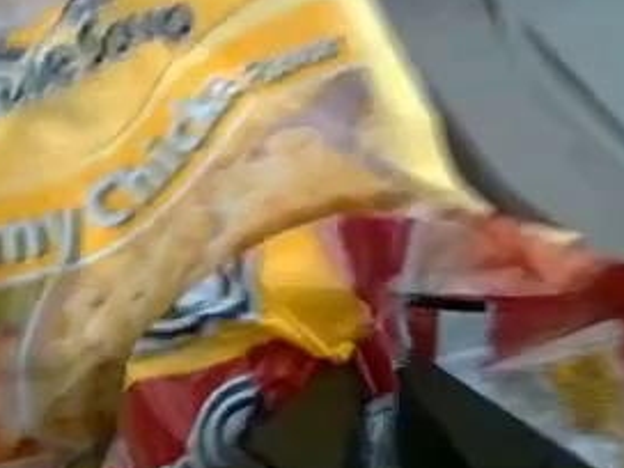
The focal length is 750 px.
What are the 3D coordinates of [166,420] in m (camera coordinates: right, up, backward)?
(-0.021, -0.027, -0.104)

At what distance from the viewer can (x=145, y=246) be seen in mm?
125

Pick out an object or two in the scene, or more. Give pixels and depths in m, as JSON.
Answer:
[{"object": "yellow packet", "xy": [118, 141], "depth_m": 0.133}, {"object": "red-and-yellow packet", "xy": [531, 338], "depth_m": 0.111}]

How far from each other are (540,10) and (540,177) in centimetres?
68.2

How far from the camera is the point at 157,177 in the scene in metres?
0.130

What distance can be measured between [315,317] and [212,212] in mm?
30

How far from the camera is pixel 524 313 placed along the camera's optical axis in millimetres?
111

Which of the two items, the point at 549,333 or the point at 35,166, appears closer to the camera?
the point at 549,333

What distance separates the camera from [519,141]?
1660 mm

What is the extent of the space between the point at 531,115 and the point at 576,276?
1707 millimetres

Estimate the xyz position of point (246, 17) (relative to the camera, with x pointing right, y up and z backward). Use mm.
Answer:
(-12, 40, -140)

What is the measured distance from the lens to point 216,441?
0.333ft

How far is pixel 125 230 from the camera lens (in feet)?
0.416

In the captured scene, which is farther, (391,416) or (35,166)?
(35,166)

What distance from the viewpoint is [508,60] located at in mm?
1862

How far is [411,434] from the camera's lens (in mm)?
93

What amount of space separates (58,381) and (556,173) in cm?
160.2

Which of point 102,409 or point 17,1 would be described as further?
point 17,1
